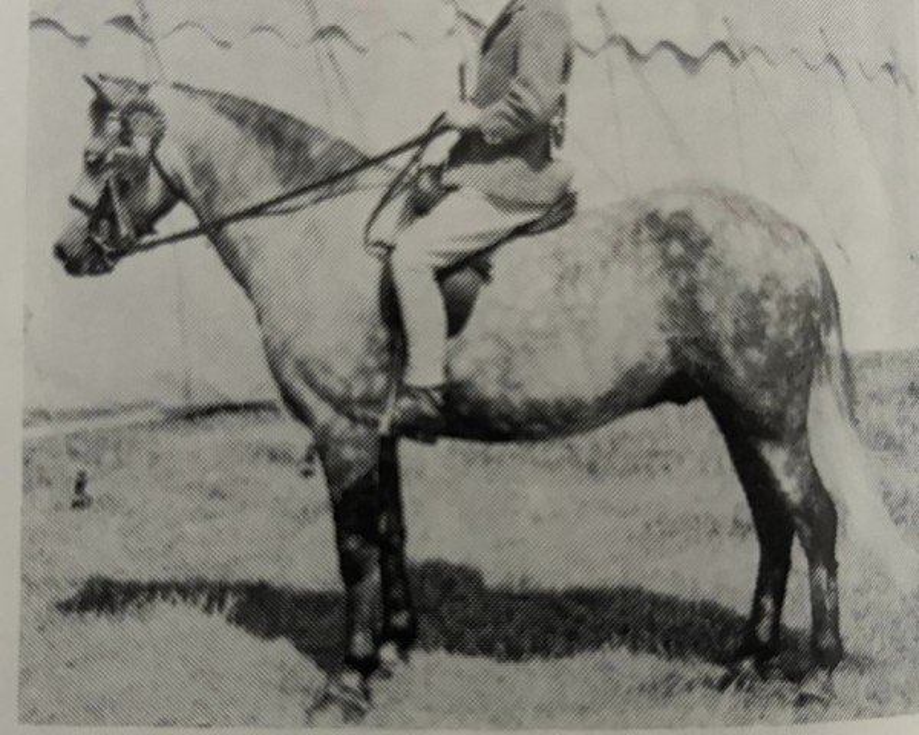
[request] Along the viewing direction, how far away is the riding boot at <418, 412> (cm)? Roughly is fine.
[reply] About 415 cm.
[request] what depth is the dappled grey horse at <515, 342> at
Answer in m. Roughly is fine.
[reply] About 4.15 m.
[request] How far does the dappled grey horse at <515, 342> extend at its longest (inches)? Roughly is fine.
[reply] About 91 in.
